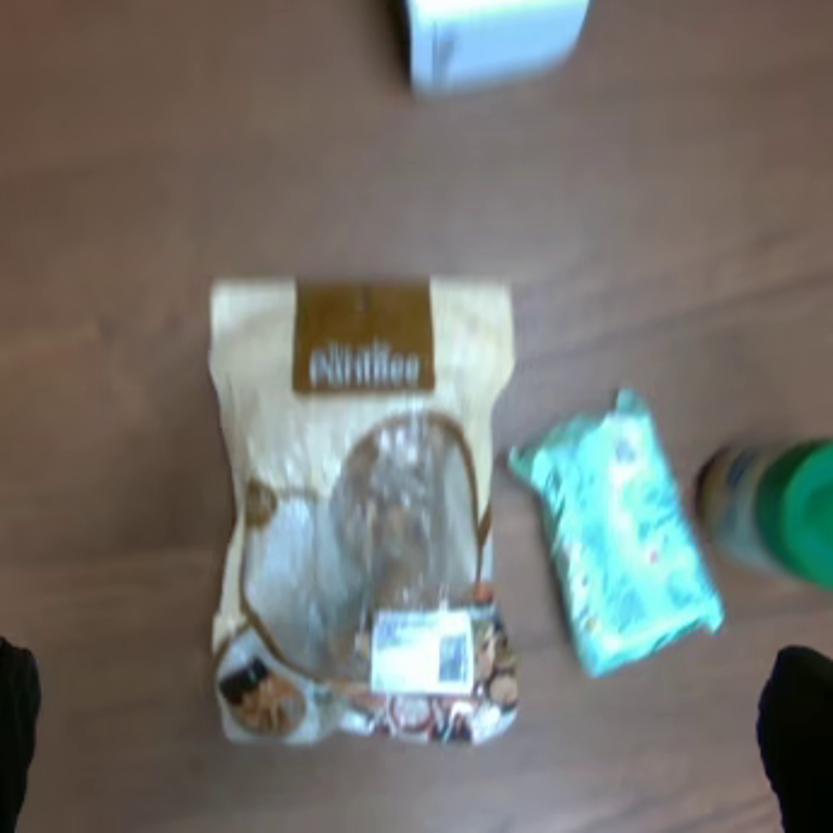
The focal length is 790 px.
Could you work out the 3D offset from the gripper's fingertips to the green-lidded jar? Three numbers please, in millimetres, along the camera axes: x forward, y right, z up.
(238, 181, -11)
Please state where the teal packet is relative to the camera as three numbers (x, y, z) in millimetres, using axes x forward, y right, z up.
(383, 123, -97)
Measured from the gripper fingertips, where does the white barcode scanner sit? Use millimetres and the camera axes x forward, y right, z up, and give x, y, z.
(269, 50, 214)
